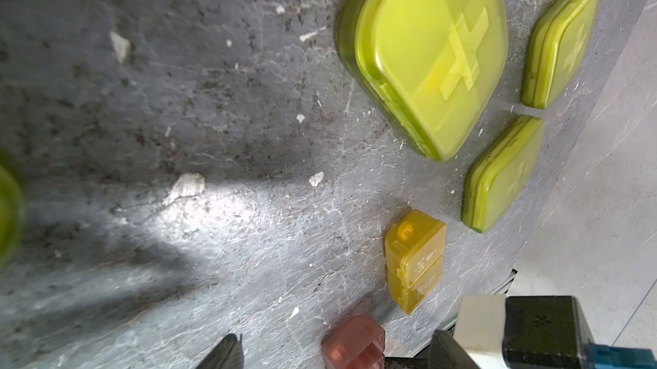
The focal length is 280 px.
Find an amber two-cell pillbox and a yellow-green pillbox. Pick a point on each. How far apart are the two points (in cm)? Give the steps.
Amber two-cell pillbox: pixel (415, 259), depth ≈ 16.3 cm
Yellow-green pillbox: pixel (431, 53), depth ≈ 10.5 cm
Gap across the image ≈ 8.6 cm
Depth gap = 16.3 - 10.5 = 5.8 cm
Straight-line distance = sqrt(gap across the image^2 + depth gap^2) = sqrt(8.6^2 + 5.8^2) = 10.4 cm
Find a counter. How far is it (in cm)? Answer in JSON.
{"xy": [151, 127], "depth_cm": 7.5}
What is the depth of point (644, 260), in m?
0.472
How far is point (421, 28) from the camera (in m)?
0.098
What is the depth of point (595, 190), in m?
0.515
